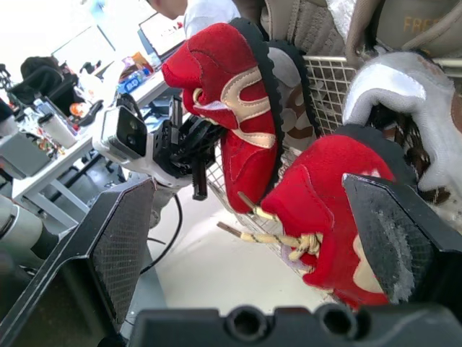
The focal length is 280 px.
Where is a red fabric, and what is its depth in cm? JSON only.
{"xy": [310, 204], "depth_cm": 13.4}
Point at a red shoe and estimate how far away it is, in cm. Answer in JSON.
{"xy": [221, 68], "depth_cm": 18.2}
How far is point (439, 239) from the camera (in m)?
0.061
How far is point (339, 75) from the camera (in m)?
0.245
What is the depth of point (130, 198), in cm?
8.2
